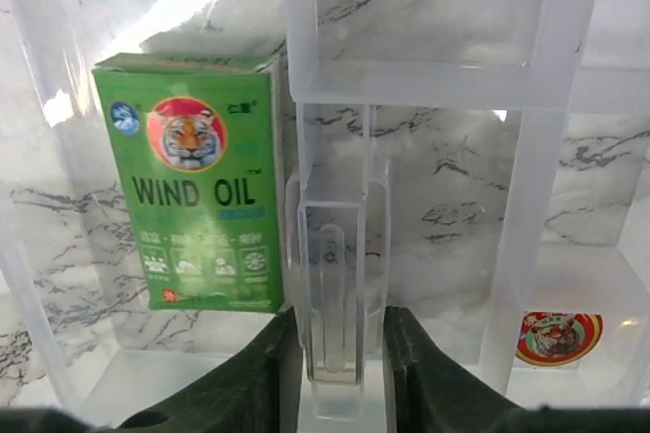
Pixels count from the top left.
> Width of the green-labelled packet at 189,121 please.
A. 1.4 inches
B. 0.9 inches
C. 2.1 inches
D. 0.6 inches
A
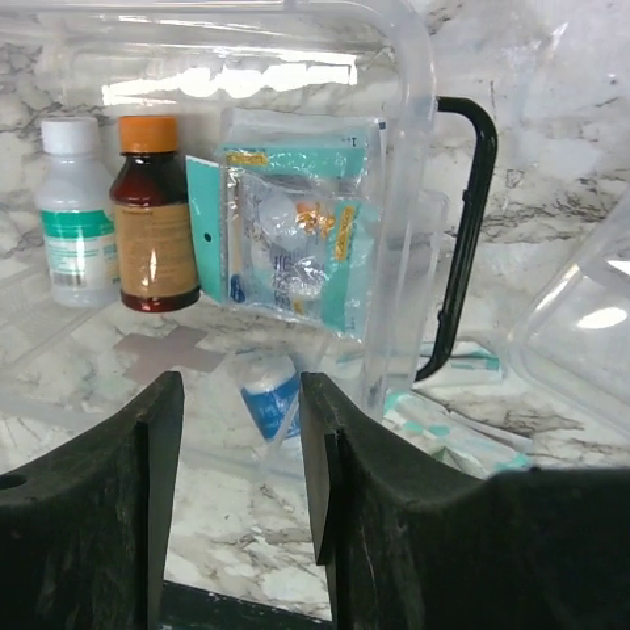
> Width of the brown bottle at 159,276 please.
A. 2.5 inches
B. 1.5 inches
B
